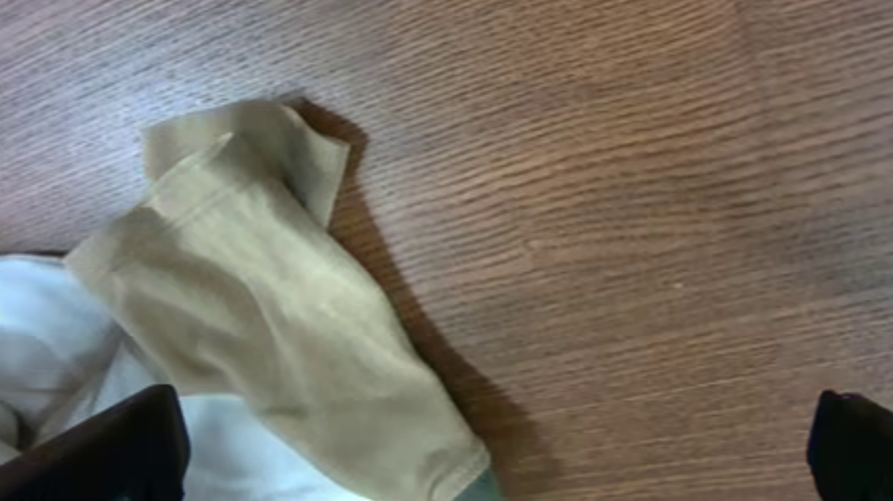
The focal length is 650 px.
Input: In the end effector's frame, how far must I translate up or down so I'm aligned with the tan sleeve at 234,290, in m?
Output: 0.047 metres down
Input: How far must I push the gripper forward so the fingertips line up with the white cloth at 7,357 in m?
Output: 0.124 metres
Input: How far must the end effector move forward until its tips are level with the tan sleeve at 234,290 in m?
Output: 0.103 metres
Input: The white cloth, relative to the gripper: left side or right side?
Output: left
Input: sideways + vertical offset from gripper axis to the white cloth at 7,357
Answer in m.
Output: 0.195 metres to the left, 0.093 metres down
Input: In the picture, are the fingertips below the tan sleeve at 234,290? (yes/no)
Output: yes
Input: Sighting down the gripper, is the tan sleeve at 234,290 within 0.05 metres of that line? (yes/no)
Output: no
